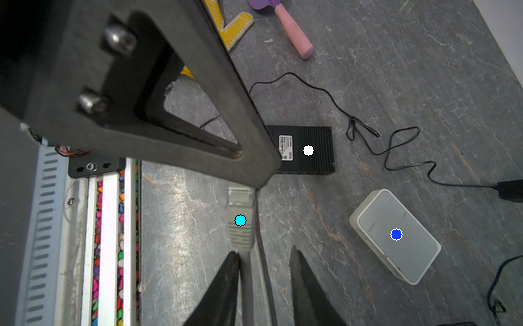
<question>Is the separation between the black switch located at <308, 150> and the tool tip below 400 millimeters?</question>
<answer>Yes</answer>
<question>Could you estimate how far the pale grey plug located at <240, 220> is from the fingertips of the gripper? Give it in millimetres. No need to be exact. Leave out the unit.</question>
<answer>28</answer>
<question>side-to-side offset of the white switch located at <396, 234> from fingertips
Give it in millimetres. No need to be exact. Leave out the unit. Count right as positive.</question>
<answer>182</answer>
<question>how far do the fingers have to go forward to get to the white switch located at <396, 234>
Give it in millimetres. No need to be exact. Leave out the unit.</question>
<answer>115</answer>
